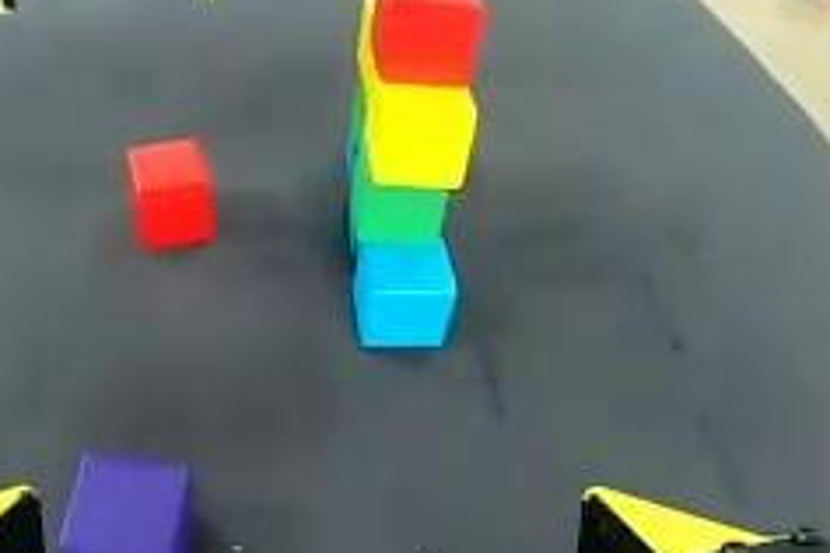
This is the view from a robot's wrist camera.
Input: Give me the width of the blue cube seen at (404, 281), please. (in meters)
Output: 0.035 m.
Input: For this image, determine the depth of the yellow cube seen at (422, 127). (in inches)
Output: 9.1 in.
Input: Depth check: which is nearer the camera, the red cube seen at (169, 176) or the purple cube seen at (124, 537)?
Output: The purple cube.
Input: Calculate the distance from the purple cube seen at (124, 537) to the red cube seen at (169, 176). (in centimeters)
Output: 15.3 cm.
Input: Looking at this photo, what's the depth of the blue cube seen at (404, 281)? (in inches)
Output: 9.9 in.
